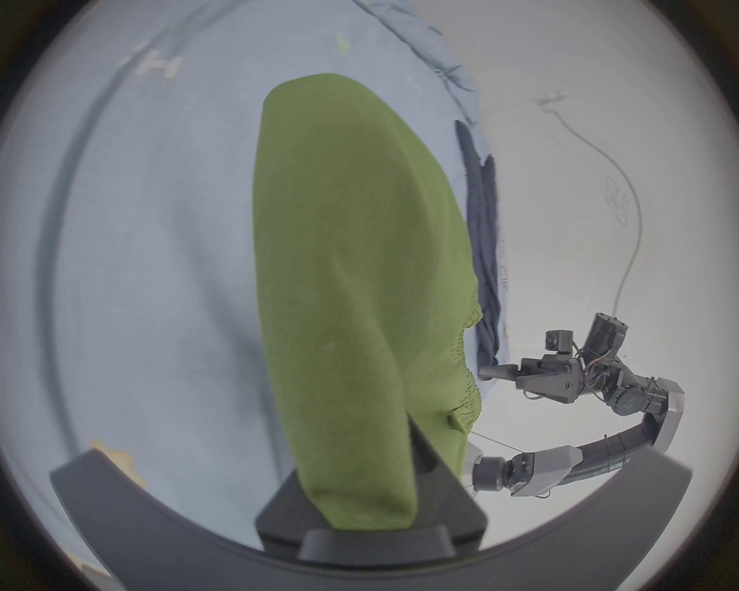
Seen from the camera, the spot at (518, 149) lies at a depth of 27.2 inches.
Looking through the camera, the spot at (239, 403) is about 3.6 inches away.
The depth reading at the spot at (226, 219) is 3.6 inches.
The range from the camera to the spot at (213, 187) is 3.3 inches.
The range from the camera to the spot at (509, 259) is 28.7 inches.
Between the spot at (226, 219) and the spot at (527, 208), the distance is 40.3 inches.
